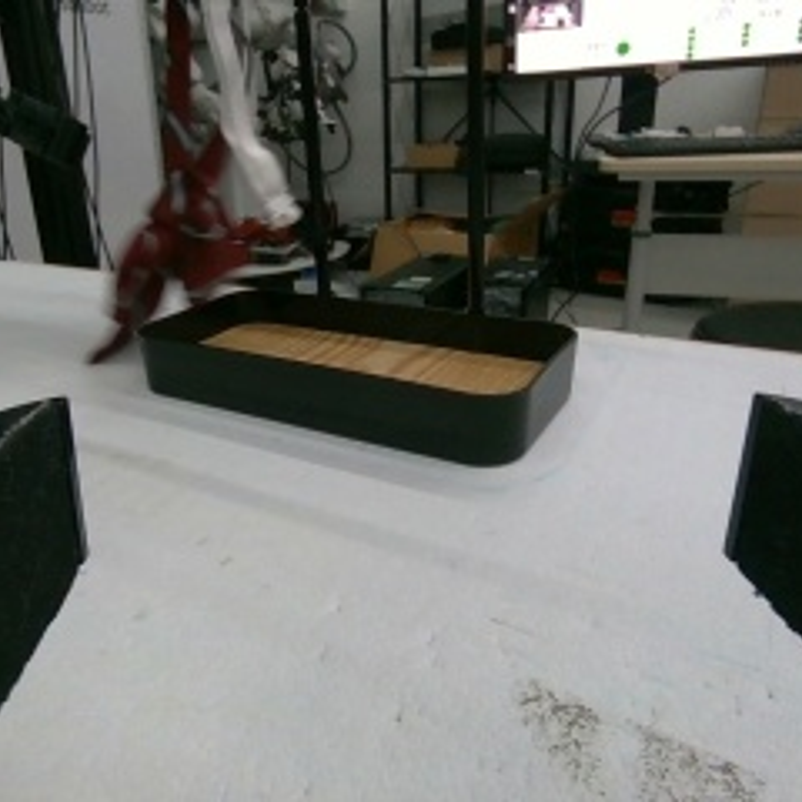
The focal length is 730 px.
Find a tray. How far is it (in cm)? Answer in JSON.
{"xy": [412, 395], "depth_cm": 28.0}
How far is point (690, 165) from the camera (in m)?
1.23
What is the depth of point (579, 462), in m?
0.28
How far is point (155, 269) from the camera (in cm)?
37.0
